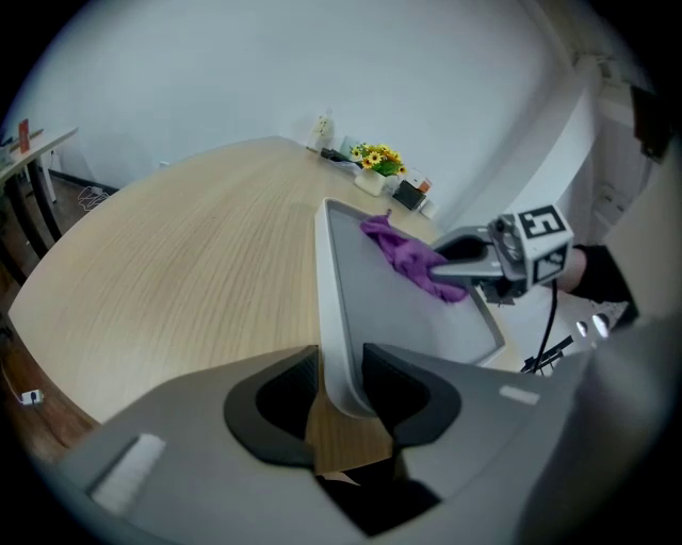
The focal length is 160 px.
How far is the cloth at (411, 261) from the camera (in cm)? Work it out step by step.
Actual span: about 5.2 cm
Edges: (401, 274), (425, 244)
Span in the image = sqrt((425 - 401)^2 + (274 - 244)^2) = 38 px
Distance from the camera = focal length * actual span / span in the image = 160 * 5.2 / 38 = 21.9 cm
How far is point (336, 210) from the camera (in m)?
0.250
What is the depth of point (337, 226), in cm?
22.3
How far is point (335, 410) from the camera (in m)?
0.085
